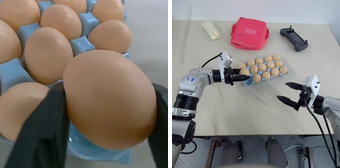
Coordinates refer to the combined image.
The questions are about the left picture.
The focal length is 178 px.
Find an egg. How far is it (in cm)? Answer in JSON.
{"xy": [108, 98], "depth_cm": 7.0}
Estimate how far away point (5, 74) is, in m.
0.130
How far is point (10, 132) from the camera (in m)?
0.106
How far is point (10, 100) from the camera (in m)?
0.104
